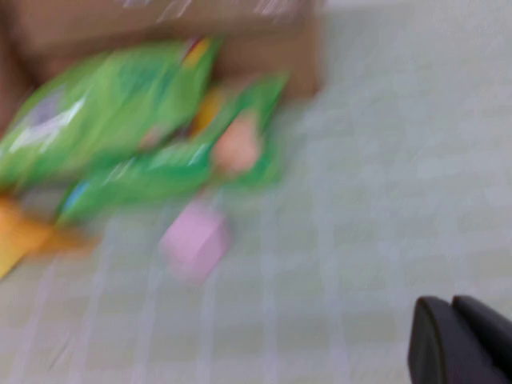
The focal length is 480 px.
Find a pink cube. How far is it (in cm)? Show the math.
Location: (194, 243)
Endpoints: (173, 222), (219, 259)
Apparent span = √((219 - 173)² + (259 - 222)²) = 59 px
True span ≈ 4.8 cm
Distance from the camera = focal length × true span / apparent span = 480 × 4.8 / 59 = 39.1 cm
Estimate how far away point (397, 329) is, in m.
0.344
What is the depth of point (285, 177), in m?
0.452
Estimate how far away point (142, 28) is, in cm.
43.9
